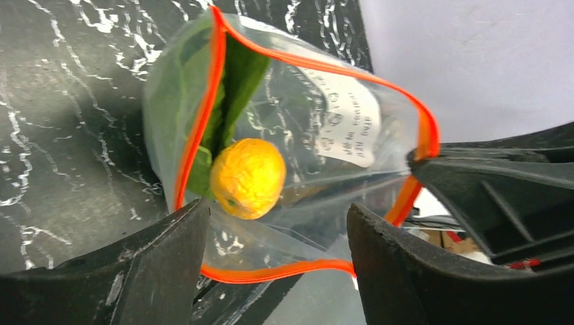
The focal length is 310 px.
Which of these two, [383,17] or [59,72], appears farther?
[383,17]

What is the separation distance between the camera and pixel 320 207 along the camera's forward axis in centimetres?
22.5

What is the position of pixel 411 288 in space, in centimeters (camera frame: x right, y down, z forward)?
(2.9, 2.9, 7.1)

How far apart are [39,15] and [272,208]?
10.28 inches

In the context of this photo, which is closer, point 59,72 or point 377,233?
point 377,233

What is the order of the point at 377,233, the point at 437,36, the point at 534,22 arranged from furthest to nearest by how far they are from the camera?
the point at 437,36 → the point at 534,22 → the point at 377,233

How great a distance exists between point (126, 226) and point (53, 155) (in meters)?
0.098

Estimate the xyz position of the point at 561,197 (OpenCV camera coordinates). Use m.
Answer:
(0.144, 0.018, 0.160)

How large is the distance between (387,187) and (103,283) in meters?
0.167

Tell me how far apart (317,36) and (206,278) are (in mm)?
438

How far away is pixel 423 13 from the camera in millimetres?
624

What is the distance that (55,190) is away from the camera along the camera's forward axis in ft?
0.879

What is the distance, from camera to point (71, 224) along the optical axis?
0.911 feet

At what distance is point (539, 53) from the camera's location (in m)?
0.546

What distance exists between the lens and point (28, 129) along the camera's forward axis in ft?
0.829

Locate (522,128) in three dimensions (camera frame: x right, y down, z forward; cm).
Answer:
(47.4, -6.9, 61.6)

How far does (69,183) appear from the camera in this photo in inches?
10.87

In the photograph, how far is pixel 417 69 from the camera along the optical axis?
68.5 centimetres

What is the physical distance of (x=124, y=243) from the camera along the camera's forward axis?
88 millimetres

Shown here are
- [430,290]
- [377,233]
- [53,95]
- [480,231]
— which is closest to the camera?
[430,290]

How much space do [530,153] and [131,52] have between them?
1.135ft

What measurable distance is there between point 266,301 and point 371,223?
419mm

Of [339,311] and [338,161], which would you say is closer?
[338,161]
